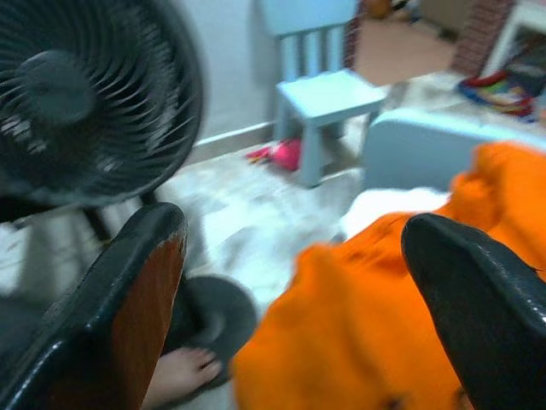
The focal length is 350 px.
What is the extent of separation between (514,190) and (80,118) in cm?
38.5

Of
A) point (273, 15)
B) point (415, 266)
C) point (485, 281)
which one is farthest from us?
point (273, 15)

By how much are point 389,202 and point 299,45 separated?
1.065 m

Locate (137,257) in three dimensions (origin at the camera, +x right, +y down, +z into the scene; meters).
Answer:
(-0.027, 0.010, 0.068)

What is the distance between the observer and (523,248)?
0.651ft

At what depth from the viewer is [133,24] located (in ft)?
1.049

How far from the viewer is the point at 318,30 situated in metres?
1.239

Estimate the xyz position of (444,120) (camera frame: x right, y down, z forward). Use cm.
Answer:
(20.8, -10.2, 42.2)

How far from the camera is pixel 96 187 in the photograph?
399mm

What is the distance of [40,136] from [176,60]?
163 millimetres

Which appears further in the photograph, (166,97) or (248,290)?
(248,290)

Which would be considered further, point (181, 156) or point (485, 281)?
point (181, 156)

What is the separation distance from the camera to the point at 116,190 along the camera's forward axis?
406 mm

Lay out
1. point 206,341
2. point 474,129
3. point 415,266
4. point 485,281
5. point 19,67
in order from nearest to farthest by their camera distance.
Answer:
point 485,281 → point 415,266 → point 19,67 → point 474,129 → point 206,341

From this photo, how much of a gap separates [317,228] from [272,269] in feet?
0.730

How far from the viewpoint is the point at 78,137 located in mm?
368

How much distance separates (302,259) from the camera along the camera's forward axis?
25.5cm

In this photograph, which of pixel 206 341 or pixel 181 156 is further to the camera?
pixel 206 341

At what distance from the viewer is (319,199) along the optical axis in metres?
1.268

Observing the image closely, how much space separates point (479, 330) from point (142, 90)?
14.34 inches

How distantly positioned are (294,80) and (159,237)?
1.303 metres

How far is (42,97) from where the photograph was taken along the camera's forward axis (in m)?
0.330

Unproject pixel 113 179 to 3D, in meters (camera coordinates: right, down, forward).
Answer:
(-0.186, -0.028, 0.400)
